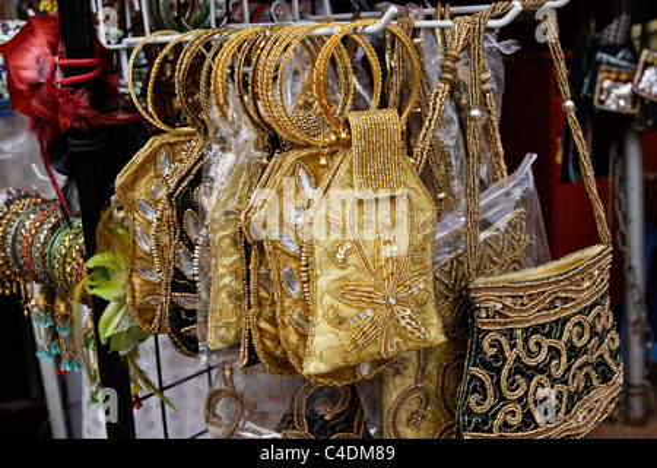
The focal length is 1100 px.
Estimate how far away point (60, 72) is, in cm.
104.3
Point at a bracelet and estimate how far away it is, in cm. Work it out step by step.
Location: (43, 243)
Endpoints: (37, 281), (54, 211)
Span in pixels = √((54 - 37)² + (281 - 211)²) = 72 px
Actual span ≈ 7.7 cm
Distance from the camera = focal length · actual span / span in pixels = 1100 · 7.7 / 72 = 117.6 cm
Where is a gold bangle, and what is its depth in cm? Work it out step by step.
Location: (155, 75)
Endpoints: (155, 123), (180, 34)
Span in pixels = √((180 - 155)² + (123 - 34)²) = 92 px
Actual span ≈ 8.1 cm
Distance from the camera = focal length · actual span / span in pixels = 1100 · 8.1 / 92 = 96.8 cm
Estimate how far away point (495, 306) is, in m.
0.901
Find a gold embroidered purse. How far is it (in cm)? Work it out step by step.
Location: (278, 215)
Endpoints: (272, 370), (295, 28)
Span in pixels = √((295 - 272)² + (370 - 28)²) = 343 px
Actual span ≈ 27.2 cm
Distance from the camera = focal length · actual span / span in pixels = 1100 · 27.2 / 343 = 87.2 cm
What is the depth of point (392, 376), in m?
0.968
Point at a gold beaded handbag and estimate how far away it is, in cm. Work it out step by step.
Location: (539, 322)
Endpoints: (536, 436), (551, 18)
Span in pixels = √((551 - 536)² + (436 - 18)²) = 418 px
Actual span ≈ 34.9 cm
Distance from the camera = focal length · actual span / span in pixels = 1100 · 34.9 / 418 = 91.8 cm
